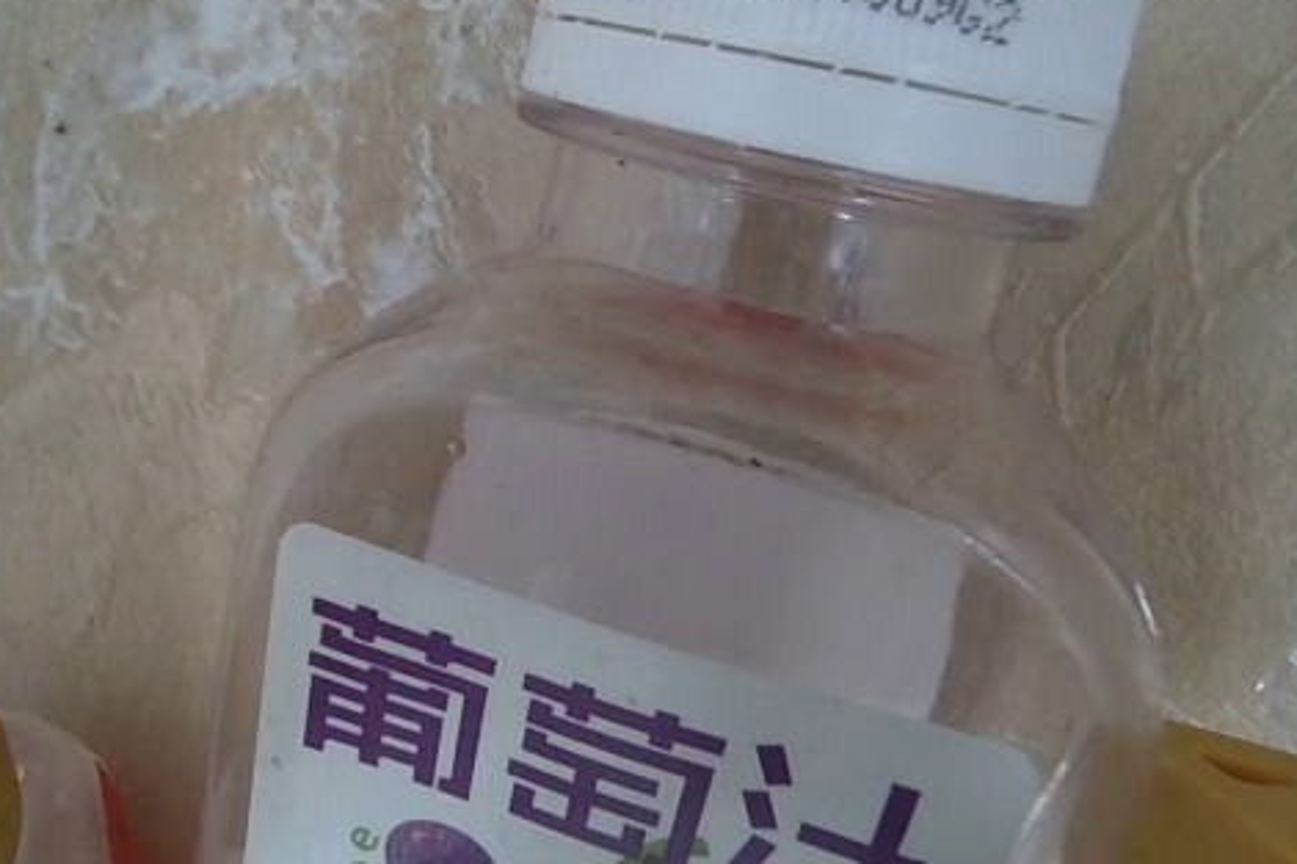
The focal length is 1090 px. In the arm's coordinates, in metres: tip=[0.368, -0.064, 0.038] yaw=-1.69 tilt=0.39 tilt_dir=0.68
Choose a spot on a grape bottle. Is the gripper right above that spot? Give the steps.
Grape bottle: at (699, 627)
Where the gripper would land: (536, 763)
Gap right in the image ≈ 0.015 m
Gap up in the image ≈ 0.023 m
Image right, in the arm's axes = (cos(yaw), sin(yaw)) = (cos(-1.69), sin(-1.69)) = (-0.119, -0.993)
Image up, in the arm's axes = (-sin(yaw), cos(yaw)) = (0.993, -0.119)
Move = gap right · image right + gap up · image up = 0.015 · (-0.119, -0.993) + 0.023 · (0.993, -0.119) = (0.021, -0.018) m
New position = tip + move = (0.368, -0.064) + (0.021, -0.018) = (0.389, -0.082) m
Distance to move = √(0.021² + (-0.018)²) = 0.028 m
Lined up (within 0.02 m)? 0.028 ≥ 0.02, so no
